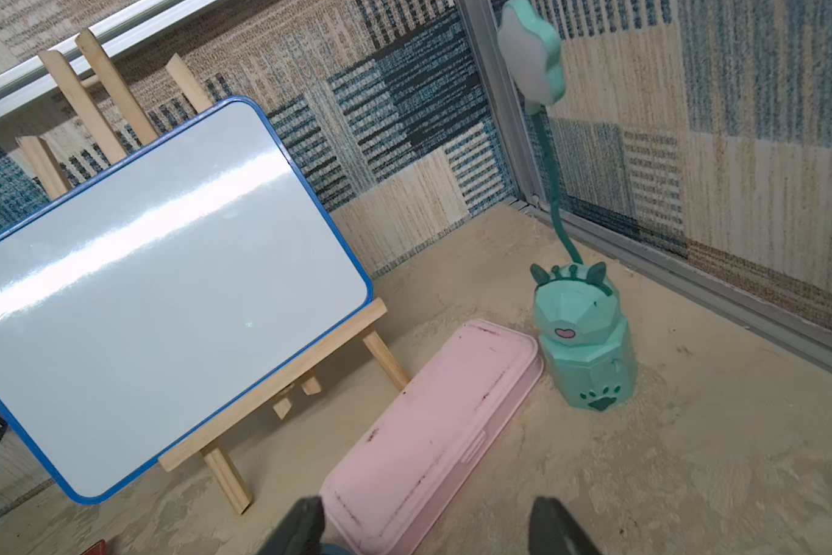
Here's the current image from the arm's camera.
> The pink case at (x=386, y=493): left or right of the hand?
Left.
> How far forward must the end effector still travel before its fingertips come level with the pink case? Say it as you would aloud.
Six inches.
